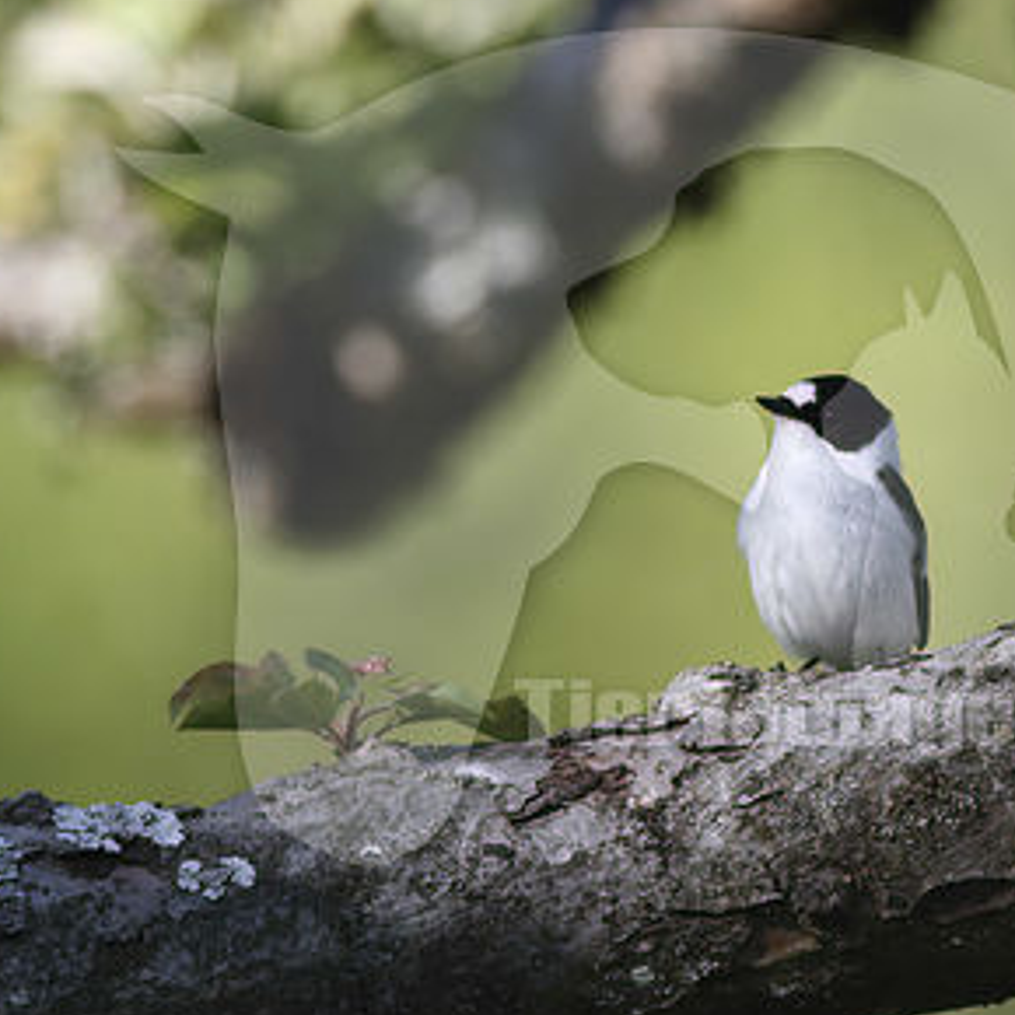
Question: distance from the green leaf located at x=253, y=698 to pixel x=890, y=561 in millimetres? Use a full sentence.
Answer: The distance of the green leaf located at x=253, y=698 from pixel x=890, y=561 is about 187 millimeters.

Question: What's the distance from my viewpoint to pixel x=750, y=855 in millimetres? Use a full sentence.
Answer: Measured from the camera, pixel x=750, y=855 is 774 millimeters away.

Question: depth of the green leaf located at x=253, y=698
Give it in millimetres. Use a full sentence.
Answer: The depth of the green leaf located at x=253, y=698 is 830 millimeters.

Question: how far is it pixel x=859, y=939 to pixel x=103, y=383
Give it in millimetres. Use a full sentence.
Answer: The straight-line distance between pixel x=859, y=939 and pixel x=103, y=383 is 701 millimeters.

